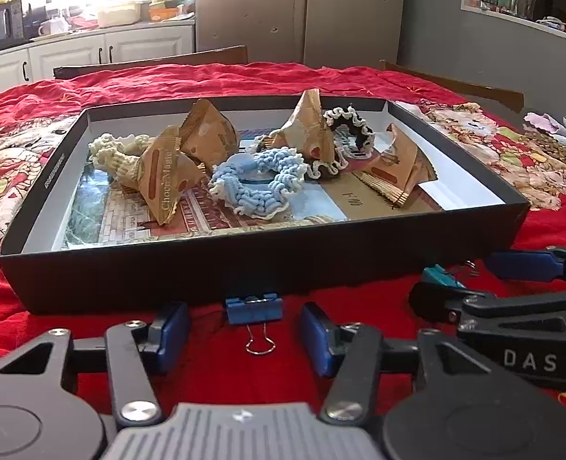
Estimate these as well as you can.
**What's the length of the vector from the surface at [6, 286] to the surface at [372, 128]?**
357 mm.

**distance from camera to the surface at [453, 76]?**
1201 mm.

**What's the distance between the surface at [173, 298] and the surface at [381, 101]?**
310 mm.

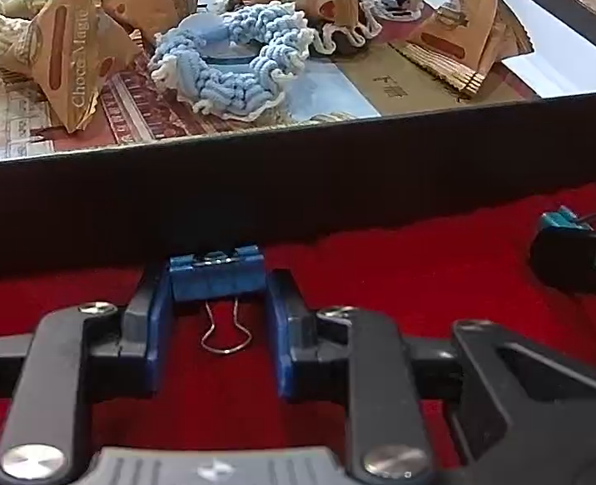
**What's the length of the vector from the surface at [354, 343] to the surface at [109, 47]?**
164 mm.

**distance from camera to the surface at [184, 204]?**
166 mm.

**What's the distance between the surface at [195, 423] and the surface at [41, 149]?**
115 mm.

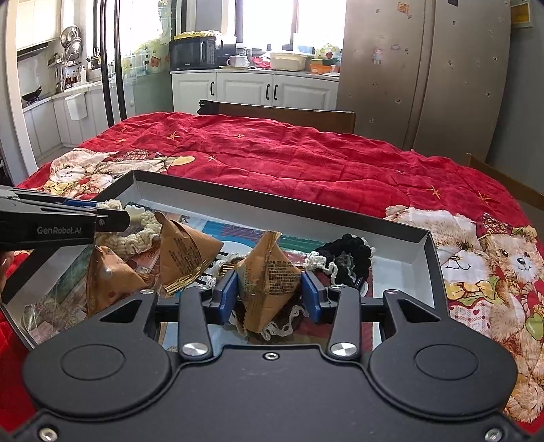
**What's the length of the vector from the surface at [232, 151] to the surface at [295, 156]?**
100 mm.

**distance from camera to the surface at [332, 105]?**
1502 mm.

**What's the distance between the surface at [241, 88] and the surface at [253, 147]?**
1477 mm.

